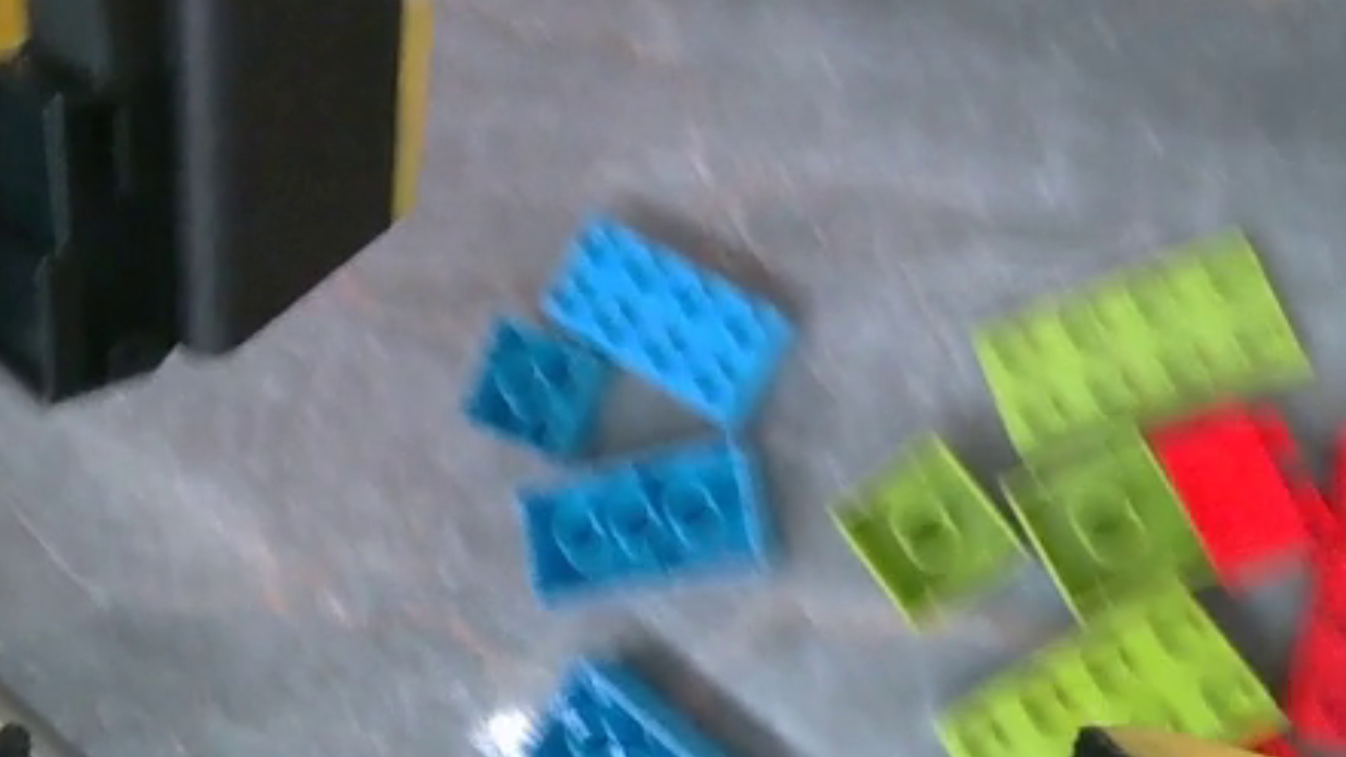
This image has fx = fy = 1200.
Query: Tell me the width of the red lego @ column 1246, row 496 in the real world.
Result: 1.0 inches
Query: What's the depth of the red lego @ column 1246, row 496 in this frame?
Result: 9.6 inches
